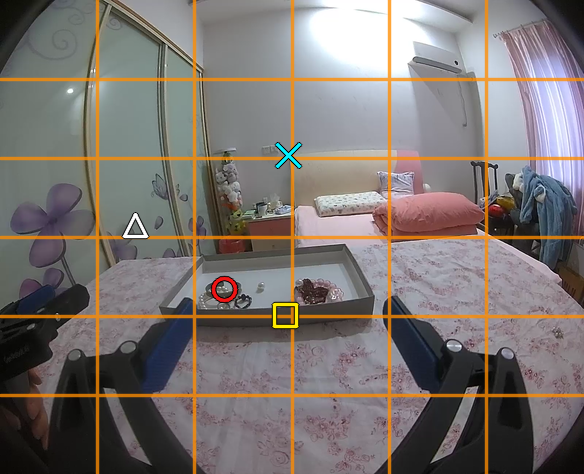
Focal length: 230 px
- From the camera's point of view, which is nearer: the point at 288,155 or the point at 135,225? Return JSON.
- {"answer": "point at 135,225"}
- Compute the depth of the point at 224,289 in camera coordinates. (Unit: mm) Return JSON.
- {"answer_mm": 383}
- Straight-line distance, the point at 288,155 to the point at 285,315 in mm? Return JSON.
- {"answer_mm": 2212}
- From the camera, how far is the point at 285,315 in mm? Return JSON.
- {"answer_mm": 289}
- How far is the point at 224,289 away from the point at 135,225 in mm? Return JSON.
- {"answer_mm": 1129}
